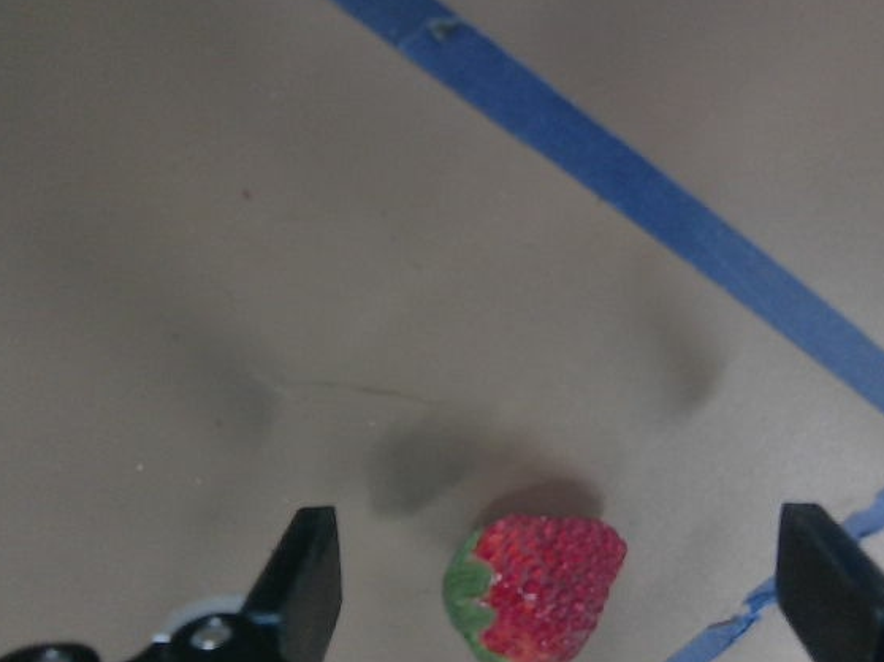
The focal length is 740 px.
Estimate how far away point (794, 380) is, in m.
0.149
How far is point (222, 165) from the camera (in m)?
0.124
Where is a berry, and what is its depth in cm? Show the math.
Position in the image: (534, 594)
Endpoints: (444, 593), (609, 593)
Apparent span = 609 − 444 = 165 px
Real span ≈ 3.4 cm
Distance = focal length × real span ÷ apparent span = 740 × 3.4 ÷ 165 = 15.2 cm
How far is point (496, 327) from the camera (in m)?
0.140
